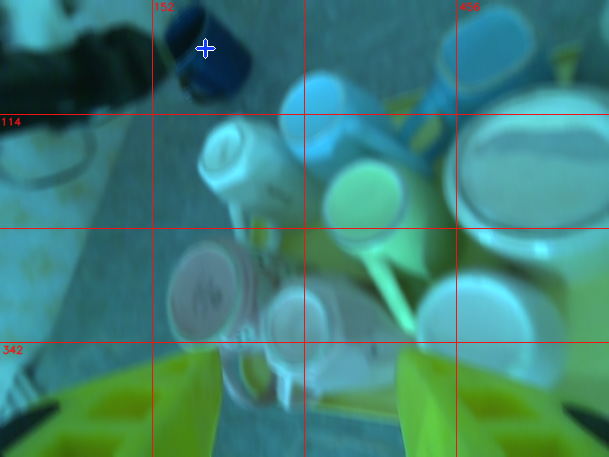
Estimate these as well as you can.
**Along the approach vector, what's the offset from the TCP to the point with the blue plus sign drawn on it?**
Approximately 40.8 centimetres.

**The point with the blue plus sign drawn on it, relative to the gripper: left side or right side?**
Left.

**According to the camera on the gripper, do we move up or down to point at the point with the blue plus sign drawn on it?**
Up.

